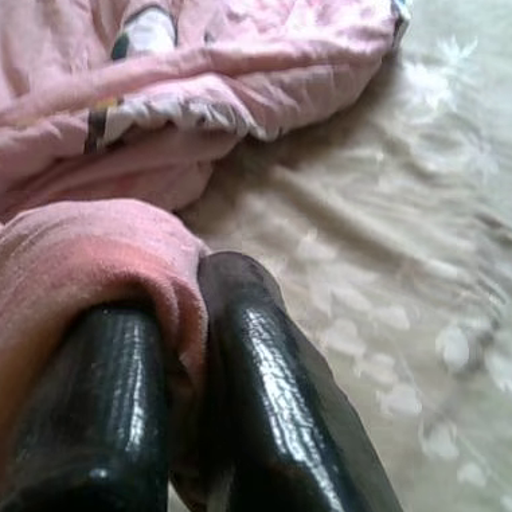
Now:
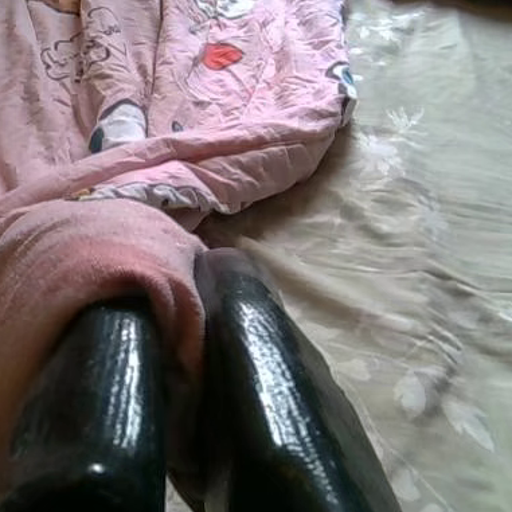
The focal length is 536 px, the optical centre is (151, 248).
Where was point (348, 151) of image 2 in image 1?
[394, 80]
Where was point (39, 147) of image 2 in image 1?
[54, 53]
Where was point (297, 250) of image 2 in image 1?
[335, 185]
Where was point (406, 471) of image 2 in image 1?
[445, 426]
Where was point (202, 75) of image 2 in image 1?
out of view
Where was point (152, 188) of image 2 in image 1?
[188, 103]
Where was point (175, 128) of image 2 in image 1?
[208, 41]
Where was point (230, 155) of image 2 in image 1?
[272, 72]
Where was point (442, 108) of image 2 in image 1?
[498, 39]
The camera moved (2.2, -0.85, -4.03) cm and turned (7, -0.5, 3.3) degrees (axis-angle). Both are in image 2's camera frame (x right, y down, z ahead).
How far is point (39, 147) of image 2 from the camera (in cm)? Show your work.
Same point in image 1: (54, 53)
Lens distortion: small
Corrected for the turn = (54, 53) rotated by (-7, 0.5, -3.3) degrees = (53, 130)
Parallax in y = 130 - 147 = -17 px
Pixels from centre = 130 - 248 = -118 px
Depth = (focal length × move down - pixels from centre × move ahead) / parallax = (536 × (-0.85) - (-118) × (-4.03)) / (-17) = (-455.6 - 475.54) / (-17) = -931.14 / (-17) = 54.8 cm
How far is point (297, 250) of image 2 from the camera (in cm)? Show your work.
Same point in image 1: (335, 185)
Lens distortion: small
Corrected for the turn = (335, 185) rotated by (-7, 0.5, -3.3) degrees = (337, 240)
Parallax in x = 337 - 297 = 40 px
Pixels from centre = 337 - 151 = 186 px
Depth = (focal length × move right - pixels from centre × move ahead) / parallax = (536 × 2.2 - 186 × (-4.03)) / 40 = (1179.2 - (-749.58)) / 40 = 1928.78 / 40 = 48.2 cm
